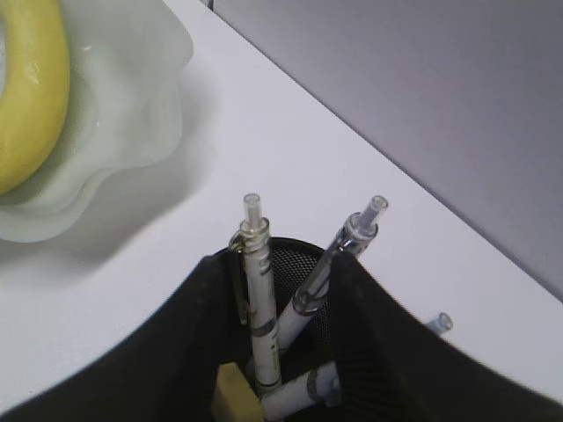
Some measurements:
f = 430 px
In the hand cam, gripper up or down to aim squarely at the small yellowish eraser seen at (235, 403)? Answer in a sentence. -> In the camera picture, the vertical way to aim at the small yellowish eraser seen at (235, 403) is down.
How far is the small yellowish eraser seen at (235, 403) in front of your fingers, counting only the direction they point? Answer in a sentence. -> Depth-wise, along the approach, the small yellowish eraser seen at (235, 403) lies in front of the fingers by 2.4 cm.
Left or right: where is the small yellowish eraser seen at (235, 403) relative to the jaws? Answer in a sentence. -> Horizontally, the small yellowish eraser seen at (235, 403) is offset from the gripper to the left.
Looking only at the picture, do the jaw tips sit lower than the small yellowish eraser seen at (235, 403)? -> No.
